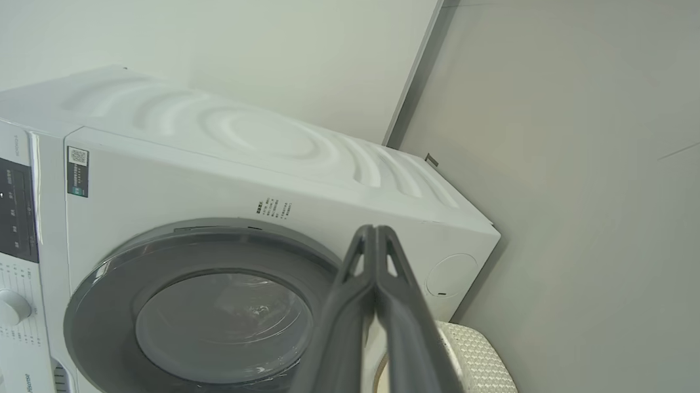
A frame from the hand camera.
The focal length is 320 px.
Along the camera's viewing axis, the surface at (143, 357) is 522 mm out.
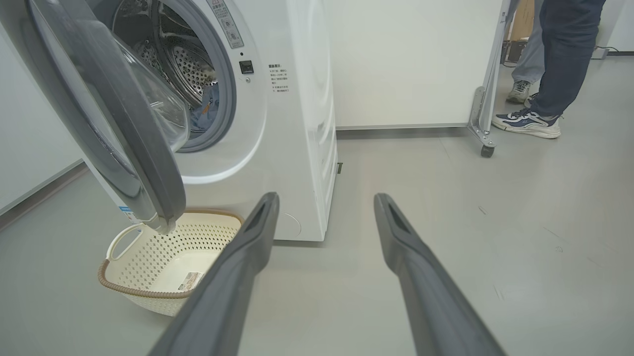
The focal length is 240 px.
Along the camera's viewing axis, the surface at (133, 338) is 476 mm out.
